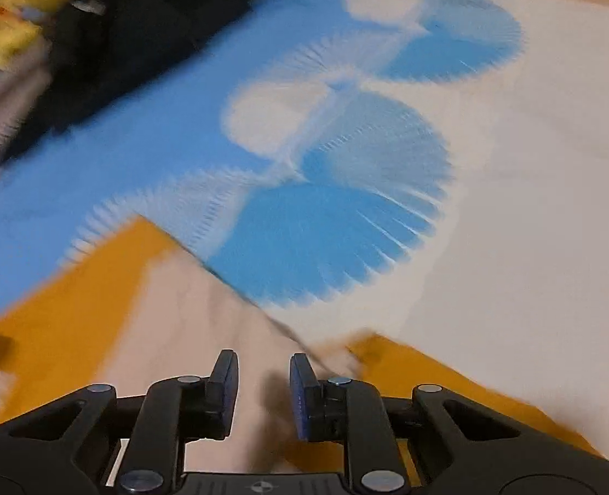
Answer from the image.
What is the direct line distance between the spot at <414, 284> and the spot at <185, 126> in millimeters?
Answer: The Euclidean distance from the spot at <414, 284> to the spot at <185, 126> measures 374 mm.
What is the direct line distance between the spot at <273, 118> and the spot at <69, 329> in millimeters?
Answer: The Euclidean distance from the spot at <273, 118> to the spot at <69, 329> measures 301 mm.
What is the direct line distance between the spot at <336, 127> and the spot at <542, 266> in millimeters?
Answer: The Euclidean distance from the spot at <336, 127> to the spot at <542, 266> measures 234 mm.
